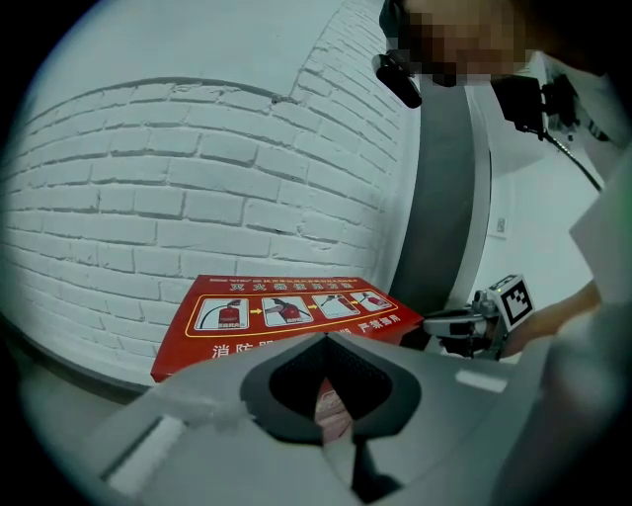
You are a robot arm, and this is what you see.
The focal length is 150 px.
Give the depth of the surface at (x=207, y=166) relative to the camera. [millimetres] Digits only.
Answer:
228
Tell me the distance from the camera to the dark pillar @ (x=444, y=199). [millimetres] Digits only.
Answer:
342
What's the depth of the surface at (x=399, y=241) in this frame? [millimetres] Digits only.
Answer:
454
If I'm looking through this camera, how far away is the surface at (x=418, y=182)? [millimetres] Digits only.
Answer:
418
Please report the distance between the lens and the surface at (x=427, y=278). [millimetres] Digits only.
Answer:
378
